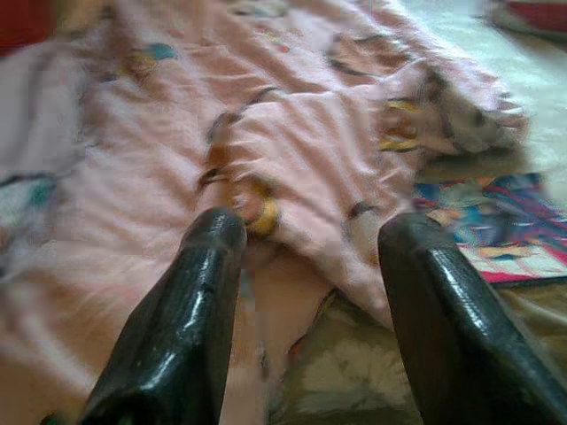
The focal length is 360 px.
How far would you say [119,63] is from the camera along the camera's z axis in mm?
536

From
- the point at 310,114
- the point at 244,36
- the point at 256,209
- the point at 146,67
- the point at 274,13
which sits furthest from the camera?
the point at 274,13

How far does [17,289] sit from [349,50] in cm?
63.1

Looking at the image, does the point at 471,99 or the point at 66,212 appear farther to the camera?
the point at 471,99

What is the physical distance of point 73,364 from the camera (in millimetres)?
269

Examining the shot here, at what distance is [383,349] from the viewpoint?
32.6cm

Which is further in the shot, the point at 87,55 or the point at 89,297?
the point at 87,55

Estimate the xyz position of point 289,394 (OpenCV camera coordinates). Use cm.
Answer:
(0.5, 16.2, 31.4)

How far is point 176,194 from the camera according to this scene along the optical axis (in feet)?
1.24

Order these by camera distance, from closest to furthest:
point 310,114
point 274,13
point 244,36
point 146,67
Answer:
point 310,114 → point 146,67 → point 244,36 → point 274,13

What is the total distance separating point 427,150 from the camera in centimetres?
45.2

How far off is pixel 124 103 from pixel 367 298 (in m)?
0.39

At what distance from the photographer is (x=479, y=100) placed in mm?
569

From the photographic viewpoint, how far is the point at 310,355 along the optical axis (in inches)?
12.44

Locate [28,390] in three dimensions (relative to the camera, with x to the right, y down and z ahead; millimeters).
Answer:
(-186, 132, 261)

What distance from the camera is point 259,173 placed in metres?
0.31

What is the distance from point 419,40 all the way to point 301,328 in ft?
2.15

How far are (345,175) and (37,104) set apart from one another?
364mm

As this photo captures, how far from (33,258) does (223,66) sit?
0.40 meters

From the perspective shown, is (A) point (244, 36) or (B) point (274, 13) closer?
(A) point (244, 36)

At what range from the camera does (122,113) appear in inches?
17.95

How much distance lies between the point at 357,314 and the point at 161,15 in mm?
635

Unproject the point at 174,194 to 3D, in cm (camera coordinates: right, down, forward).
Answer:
(-11.5, -1.7, 37.6)
